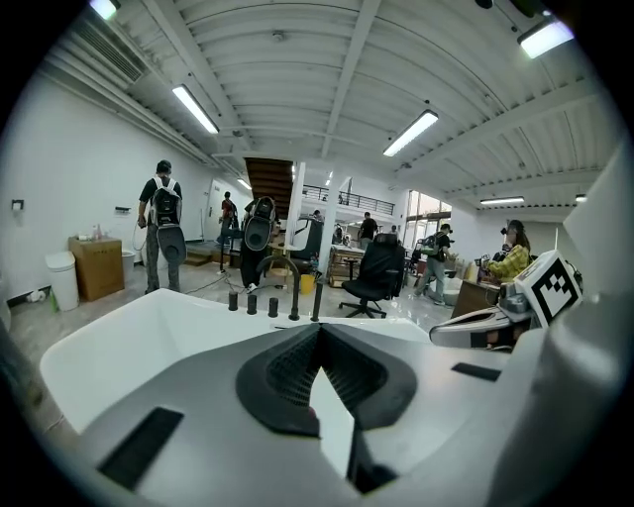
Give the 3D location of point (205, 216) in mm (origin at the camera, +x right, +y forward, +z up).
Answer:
(-3247, 3650, 1020)

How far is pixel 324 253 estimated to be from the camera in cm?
325.5

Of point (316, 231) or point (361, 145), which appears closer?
point (361, 145)

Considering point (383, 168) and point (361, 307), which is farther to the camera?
point (383, 168)

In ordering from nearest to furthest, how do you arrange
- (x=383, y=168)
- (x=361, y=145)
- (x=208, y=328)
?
(x=208, y=328)
(x=361, y=145)
(x=383, y=168)

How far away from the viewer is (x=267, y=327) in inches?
24.09

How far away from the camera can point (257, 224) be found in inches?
73.07

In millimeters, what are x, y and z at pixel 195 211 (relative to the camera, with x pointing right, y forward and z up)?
(-3257, 3245, 1072)

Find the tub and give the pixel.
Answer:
(130, 338)

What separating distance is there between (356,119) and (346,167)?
4.100 feet

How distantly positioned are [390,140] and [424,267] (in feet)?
10.533

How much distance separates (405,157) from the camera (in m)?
2.498

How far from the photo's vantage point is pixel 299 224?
3.560 m

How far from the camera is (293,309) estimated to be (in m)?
0.651

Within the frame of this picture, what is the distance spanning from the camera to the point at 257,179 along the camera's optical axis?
3.763 m

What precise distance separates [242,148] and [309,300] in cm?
360.5

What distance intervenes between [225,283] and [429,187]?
5.139m

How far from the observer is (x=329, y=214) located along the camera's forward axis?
316.5 centimetres
